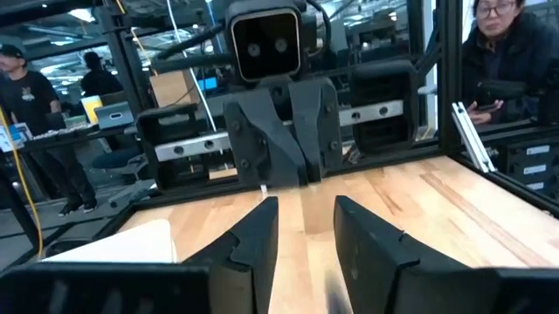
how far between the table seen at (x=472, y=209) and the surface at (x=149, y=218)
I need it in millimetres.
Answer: 602
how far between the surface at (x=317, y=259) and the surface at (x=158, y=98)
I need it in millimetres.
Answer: 1090
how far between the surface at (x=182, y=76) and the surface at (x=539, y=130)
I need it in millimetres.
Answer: 1190
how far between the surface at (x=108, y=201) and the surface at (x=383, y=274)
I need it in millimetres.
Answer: 3464
